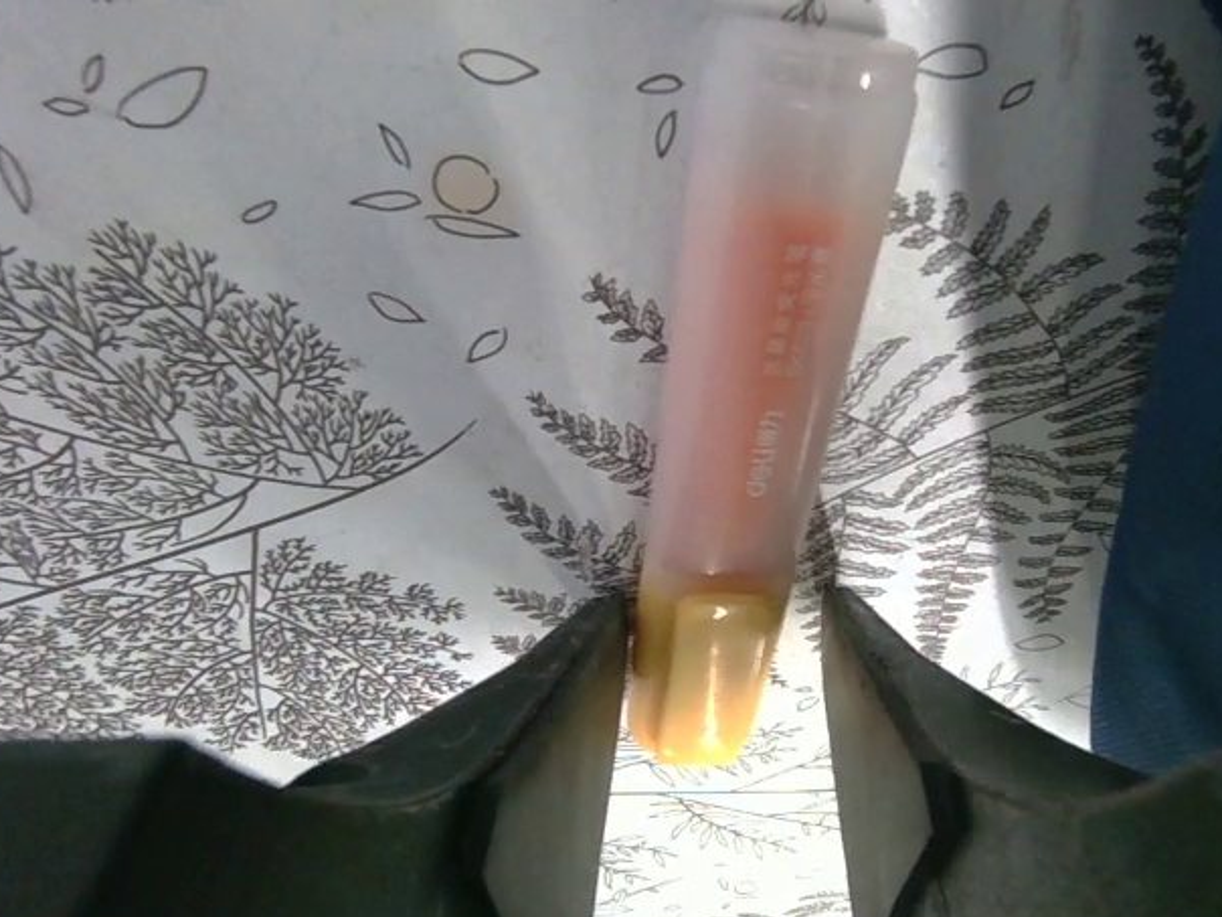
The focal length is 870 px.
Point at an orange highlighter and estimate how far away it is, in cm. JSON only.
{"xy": [763, 345], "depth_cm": 11.0}
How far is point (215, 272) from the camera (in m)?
0.106
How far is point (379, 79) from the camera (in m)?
0.095
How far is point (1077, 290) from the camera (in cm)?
12.0
